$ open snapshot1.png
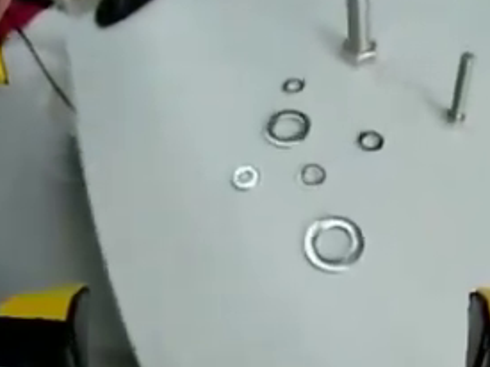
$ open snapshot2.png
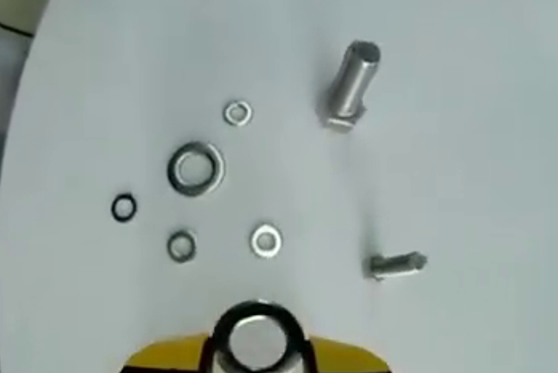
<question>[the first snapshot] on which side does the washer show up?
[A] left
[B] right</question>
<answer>B</answer>
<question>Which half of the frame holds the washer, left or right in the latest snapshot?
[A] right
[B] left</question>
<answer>B</answer>
